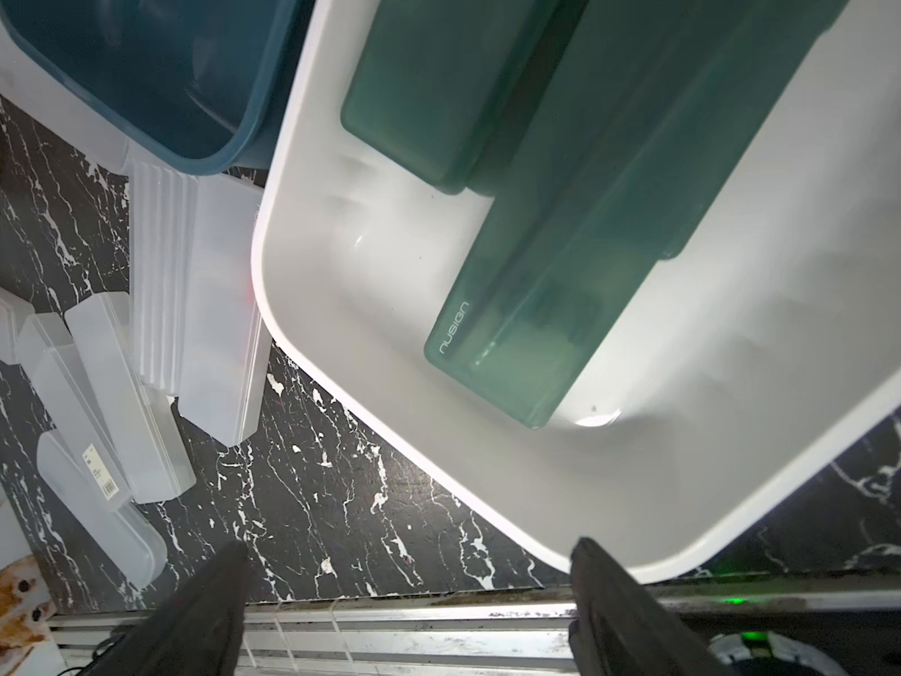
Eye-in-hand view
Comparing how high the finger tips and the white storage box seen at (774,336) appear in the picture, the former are lower.
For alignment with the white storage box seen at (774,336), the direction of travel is right.
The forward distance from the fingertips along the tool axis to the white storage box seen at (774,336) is 3.8 in.
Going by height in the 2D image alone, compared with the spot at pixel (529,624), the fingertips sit higher.
